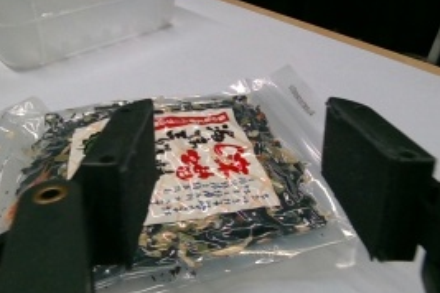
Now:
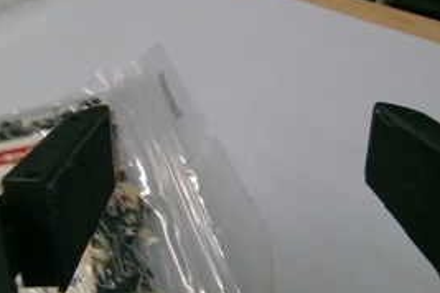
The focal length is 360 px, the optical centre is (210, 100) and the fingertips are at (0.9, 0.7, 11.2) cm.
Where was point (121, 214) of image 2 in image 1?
[286, 163]
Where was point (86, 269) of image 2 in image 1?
[271, 191]
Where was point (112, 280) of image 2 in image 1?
[291, 200]
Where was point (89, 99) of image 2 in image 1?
[240, 96]
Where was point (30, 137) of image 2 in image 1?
[202, 111]
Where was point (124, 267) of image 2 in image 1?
[297, 194]
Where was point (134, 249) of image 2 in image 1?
[299, 185]
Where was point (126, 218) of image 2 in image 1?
[287, 167]
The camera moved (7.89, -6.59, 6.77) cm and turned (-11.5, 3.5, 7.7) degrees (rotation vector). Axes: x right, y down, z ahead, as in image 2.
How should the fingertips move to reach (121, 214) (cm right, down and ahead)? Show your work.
In image 1: (286, 163)
Lens distortion: small
Without the rotation = (286, 163) rotated by (11.5, -3.5, -7.7) degrees = (265, 81)
Shift in x = 265 - 121 = 144 px
Pixels from centre = 265 - 210 = 55 px
Depth = (focal length * move right - pixels from centre * move ahead) / shift = (360 * 7.89 - 55 * 6.77) / 144 = (2840.4 - 372.35) / 144 = 2468.05 / 144 = 17.1 cm
Right of the camera = (x - centre x) * depth / focal length = (121 - 210) * 17.1 / 360 = -4.2 cm
Down from the camera = (y - centre y) * depth / focal length = (214 - 100) * 17.1 / 360 = 5.4 cm
Offset = (right, down, depth) - fingertips = (-4.2, 5.4, 17.1) - (0.9, 0.7, 11.2) = (-5.1, 4.7, 5.9) cm
Would the fingertips close on that exact spot? no
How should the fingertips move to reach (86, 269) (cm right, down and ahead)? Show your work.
In image 1: (271, 191)
Lens distortion: small
Without the rotation = (271, 191) rotated by (11.5, -3.5, -7.7) degrees = (254, 109)
Shift in x = 254 - 86 = 168 px
Pixels from centre = 254 - 210 = 44 px
Depth = (focal length * move right - pixels from centre * move ahead) / shift = (360 * 7.89 - 44 * 6.77) / 168 = (2840.4 - 297.88) / 168 = 2542.52 / 168 = 15.1 cm
Right of the camera = (x - centre x) * depth / focal length = (86 - 210) * 15.1 / 360 = -5.2 cm
Down from the camera = (y - centre y) * depth / focal length = (269 - 100) * 15.1 / 360 = 7.1 cm
Offset = (right, down, depth) - fingertips = (-5.2, 7.1, 15.1) - (0.9, 0.7, 11.2) = (-6.1, 6.4, 3.9) cm
Would the fingertips close on that exact spot? no
